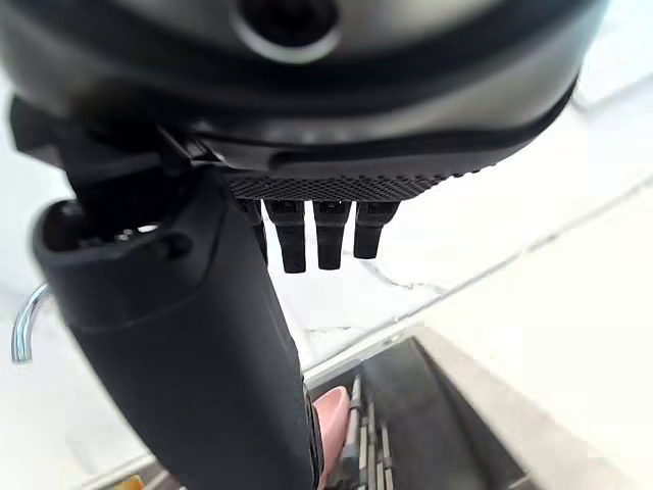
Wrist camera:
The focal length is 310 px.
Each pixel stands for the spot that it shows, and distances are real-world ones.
> Between the point at column 412, row 192 and the point at column 411, row 245, how far is it?
48.0cm
> Tell me if the point at column 294, row 316 is nearer to the camera than 30cm.
no
> Estimate the distance from the camera to the point at column 412, row 192.
7.8cm
> how far away is the point at column 392, row 188 from the camera in this shot
7.7cm
> What's the range from the camera to the point at column 618, row 60?
47.7cm
